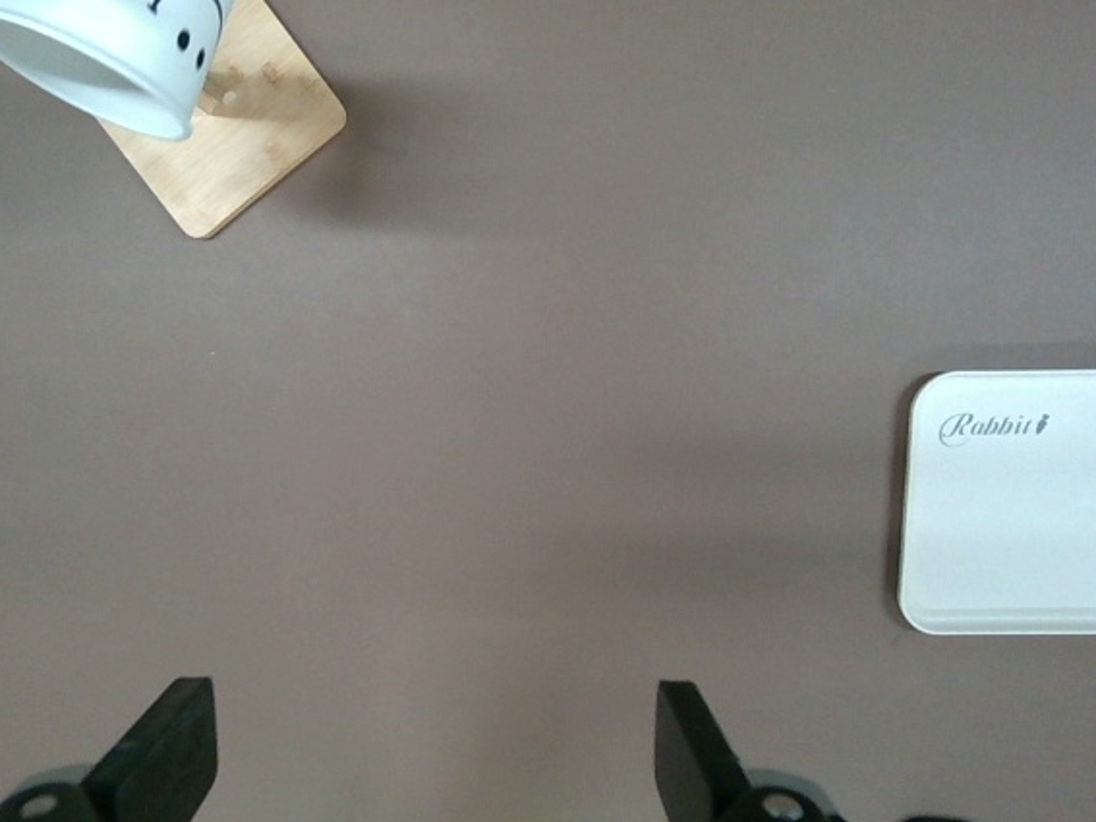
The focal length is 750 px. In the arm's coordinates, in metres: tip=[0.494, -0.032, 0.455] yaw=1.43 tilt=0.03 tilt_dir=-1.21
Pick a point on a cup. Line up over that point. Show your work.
Cup: at (118, 41)
Where the gripper would land: (487, 454)
Gap right in the image ~ -0.146 m
Gap up in the image ~ 0.216 m
Image right, in the arm's axes = (cos(yaw), sin(yaw)) = (cos(1.43), sin(1.43)) = (0.140, 0.990)
Image up, in the arm's axes = (-sin(yaw), cos(yaw)) = (-0.990, 0.140)
Move = gap right * image right + gap up * image up = -0.146 * (0.140, 0.990) + 0.216 * (-0.990, 0.140) = (-0.234, -0.114) m
New position = tip + move = (0.494, -0.032) + (-0.234, -0.114) = (0.260, -0.146) m
Distance to move = sqrt((-0.234)**2 + (-0.114)**2) = 0.260 m
Lined up already (within 0.02 m)? 0.260 >= 0.02, so no
